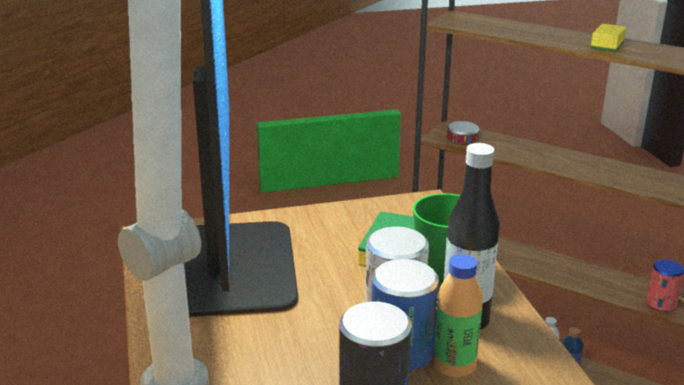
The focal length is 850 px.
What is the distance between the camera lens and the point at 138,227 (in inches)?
31.74

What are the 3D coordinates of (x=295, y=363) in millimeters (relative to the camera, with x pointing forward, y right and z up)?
(979, -53, -197)

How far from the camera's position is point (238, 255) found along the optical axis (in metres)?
1.17

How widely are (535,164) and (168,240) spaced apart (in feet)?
4.81

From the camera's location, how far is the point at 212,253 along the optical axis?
1114mm

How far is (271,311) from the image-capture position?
1.07 meters

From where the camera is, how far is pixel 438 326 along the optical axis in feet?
3.11

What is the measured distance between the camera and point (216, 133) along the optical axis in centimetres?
79.7

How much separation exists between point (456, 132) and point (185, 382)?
144.4 cm

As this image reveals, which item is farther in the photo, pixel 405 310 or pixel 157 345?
pixel 405 310

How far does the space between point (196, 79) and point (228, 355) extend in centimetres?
32.8

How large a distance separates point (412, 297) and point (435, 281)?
0.04 meters

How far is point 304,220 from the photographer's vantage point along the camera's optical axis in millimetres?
1281

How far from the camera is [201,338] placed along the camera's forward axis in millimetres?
1020

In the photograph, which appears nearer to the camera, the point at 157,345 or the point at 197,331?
the point at 157,345

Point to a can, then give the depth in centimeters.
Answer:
(374, 358), 84.5 centimeters

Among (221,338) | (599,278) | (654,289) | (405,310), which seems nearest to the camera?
(405,310)

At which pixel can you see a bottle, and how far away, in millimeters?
[458, 319], 923 millimeters

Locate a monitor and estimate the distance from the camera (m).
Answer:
[249, 242], 1.202 m

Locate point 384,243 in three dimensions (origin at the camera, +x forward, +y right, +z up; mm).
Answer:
(1005, 51, -61)
